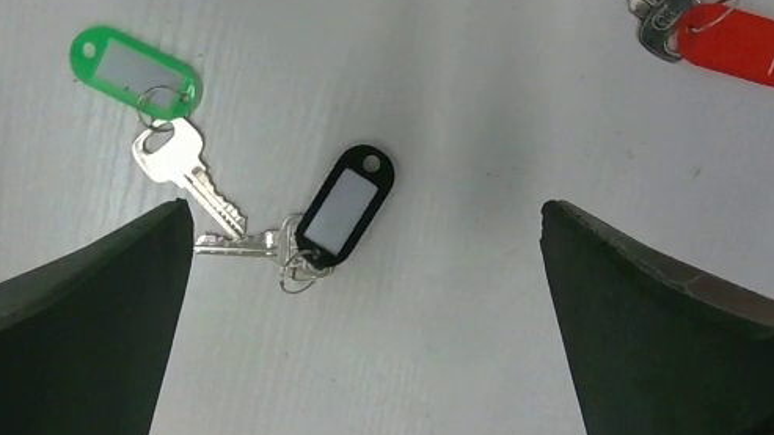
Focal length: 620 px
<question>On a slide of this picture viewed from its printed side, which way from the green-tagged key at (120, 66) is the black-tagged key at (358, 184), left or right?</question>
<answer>right</answer>
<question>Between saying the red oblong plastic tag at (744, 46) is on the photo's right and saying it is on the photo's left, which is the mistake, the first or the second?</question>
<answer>the second</answer>
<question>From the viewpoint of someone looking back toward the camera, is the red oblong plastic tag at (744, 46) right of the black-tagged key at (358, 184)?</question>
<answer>no</answer>
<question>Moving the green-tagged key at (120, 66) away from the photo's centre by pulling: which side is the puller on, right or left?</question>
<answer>left</answer>
